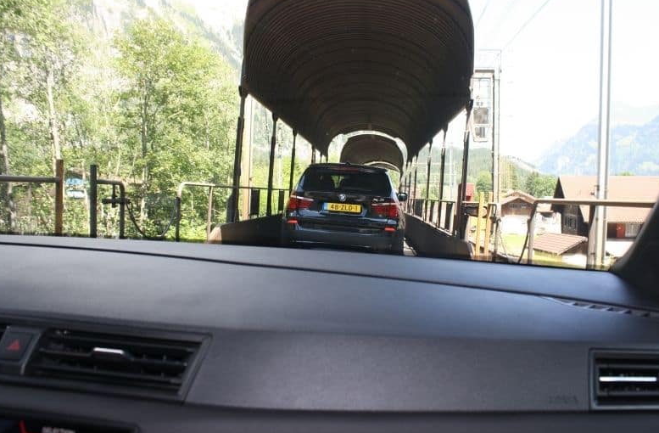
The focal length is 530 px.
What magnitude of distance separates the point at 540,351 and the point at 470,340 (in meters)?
0.20

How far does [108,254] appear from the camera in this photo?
2712mm

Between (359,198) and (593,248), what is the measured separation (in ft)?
12.6

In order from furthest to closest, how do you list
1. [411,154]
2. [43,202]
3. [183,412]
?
[411,154] → [43,202] → [183,412]

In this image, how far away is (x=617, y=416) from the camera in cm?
141

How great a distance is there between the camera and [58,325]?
1600 millimetres

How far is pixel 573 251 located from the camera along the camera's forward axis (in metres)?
3.63

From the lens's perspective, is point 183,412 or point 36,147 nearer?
point 183,412

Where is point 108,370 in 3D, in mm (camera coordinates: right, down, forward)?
(-616, 428, 1475)

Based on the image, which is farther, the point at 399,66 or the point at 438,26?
the point at 399,66

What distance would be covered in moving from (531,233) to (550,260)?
1.18 m

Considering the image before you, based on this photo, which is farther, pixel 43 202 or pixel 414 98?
pixel 414 98

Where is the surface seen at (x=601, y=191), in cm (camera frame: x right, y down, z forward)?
(175, -16, 340)

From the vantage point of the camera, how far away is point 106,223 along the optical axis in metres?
6.03

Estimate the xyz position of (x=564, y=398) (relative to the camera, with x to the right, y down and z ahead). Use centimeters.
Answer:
(63, 49, 142)

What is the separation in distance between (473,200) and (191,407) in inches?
425

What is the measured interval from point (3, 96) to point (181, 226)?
720 centimetres

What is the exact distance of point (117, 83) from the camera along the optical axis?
39.1ft

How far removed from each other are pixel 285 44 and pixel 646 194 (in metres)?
9.02

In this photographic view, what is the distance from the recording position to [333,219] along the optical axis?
7.18 meters

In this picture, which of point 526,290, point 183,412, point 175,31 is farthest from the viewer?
point 175,31

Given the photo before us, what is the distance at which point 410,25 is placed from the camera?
9.71m

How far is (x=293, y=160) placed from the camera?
64.7 feet
